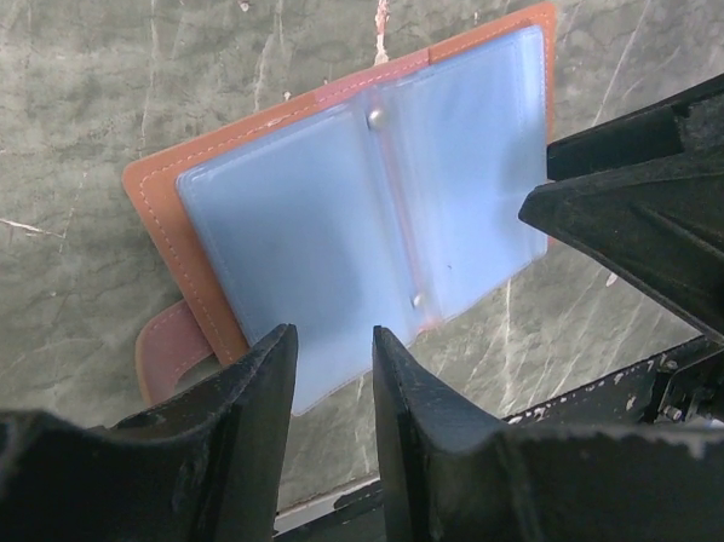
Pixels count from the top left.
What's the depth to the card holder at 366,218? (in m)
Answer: Looks like 0.157 metres.
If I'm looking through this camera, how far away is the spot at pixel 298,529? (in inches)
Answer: The camera is 8.0 inches from the spot at pixel 298,529.
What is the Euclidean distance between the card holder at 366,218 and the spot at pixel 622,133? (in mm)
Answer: Close to 104 millimetres.
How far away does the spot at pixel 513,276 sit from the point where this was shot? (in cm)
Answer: The depth is 22.5 centimetres.
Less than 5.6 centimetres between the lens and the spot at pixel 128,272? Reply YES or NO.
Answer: NO.
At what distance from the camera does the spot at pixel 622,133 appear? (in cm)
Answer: Its depth is about 17.9 centimetres.
